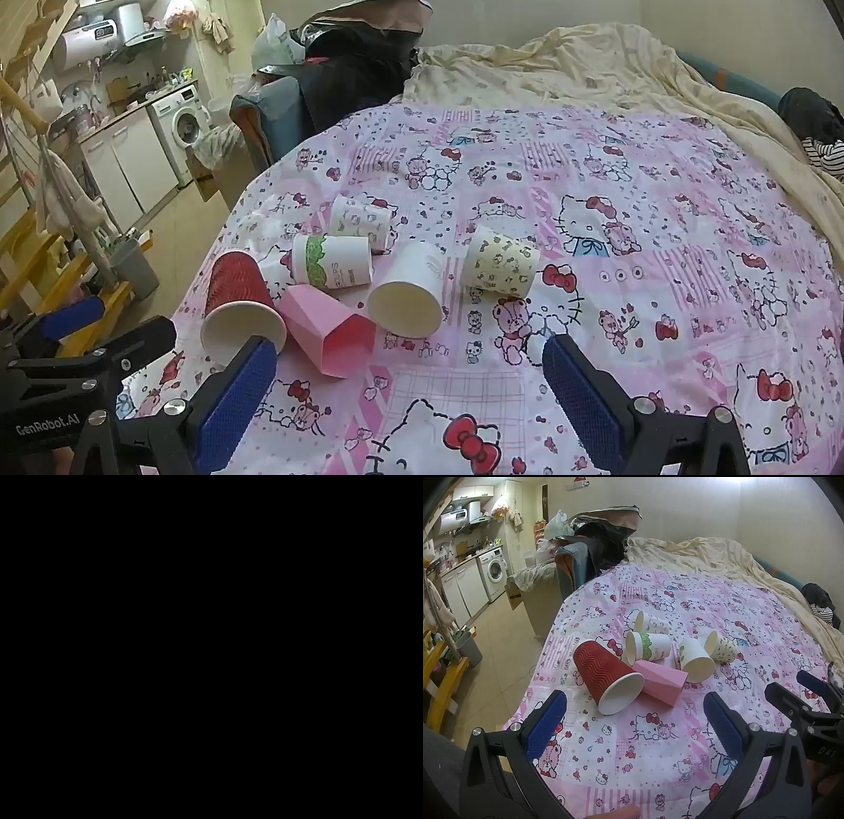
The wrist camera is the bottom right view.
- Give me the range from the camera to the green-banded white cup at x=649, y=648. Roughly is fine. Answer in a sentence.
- It's about 318 millimeters away.
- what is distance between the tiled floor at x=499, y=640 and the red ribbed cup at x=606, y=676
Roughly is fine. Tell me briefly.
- 1510 millimeters or so.
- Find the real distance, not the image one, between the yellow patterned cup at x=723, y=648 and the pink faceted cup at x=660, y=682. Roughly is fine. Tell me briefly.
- About 188 millimeters apart.
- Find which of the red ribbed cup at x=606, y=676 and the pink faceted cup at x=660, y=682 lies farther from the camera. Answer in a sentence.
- That would be the pink faceted cup.
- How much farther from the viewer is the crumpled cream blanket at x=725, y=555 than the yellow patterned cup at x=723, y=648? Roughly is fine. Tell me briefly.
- About 867 millimeters.
